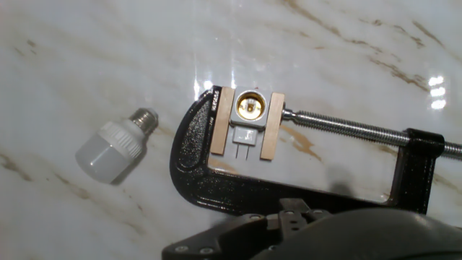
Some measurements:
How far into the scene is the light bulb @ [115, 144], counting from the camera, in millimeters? 332 millimeters
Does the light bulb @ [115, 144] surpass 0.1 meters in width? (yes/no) No
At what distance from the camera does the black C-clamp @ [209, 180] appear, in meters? 0.367 meters
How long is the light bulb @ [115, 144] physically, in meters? 0.097 meters
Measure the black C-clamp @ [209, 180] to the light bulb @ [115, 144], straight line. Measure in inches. 4.2 inches
